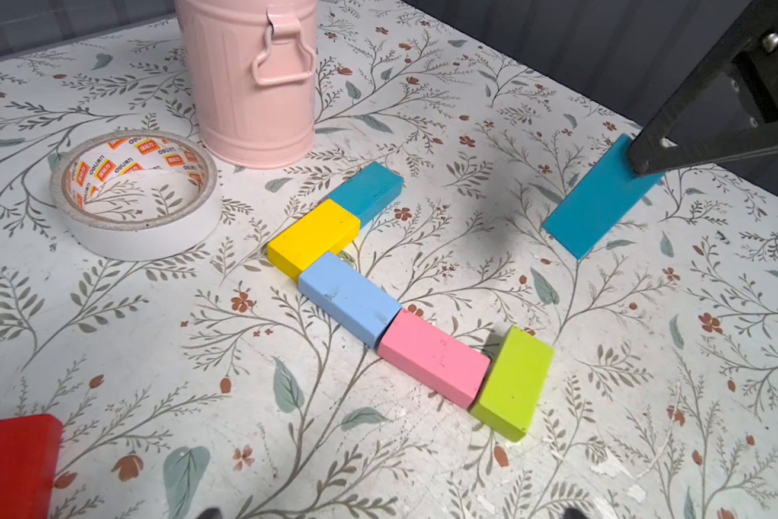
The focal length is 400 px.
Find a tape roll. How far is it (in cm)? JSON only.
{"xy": [136, 196], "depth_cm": 27.4}
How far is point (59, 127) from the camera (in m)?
0.296
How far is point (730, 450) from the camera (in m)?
0.249
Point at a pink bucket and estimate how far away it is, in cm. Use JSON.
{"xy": [246, 25], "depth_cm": 23.7}
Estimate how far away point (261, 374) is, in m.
0.219
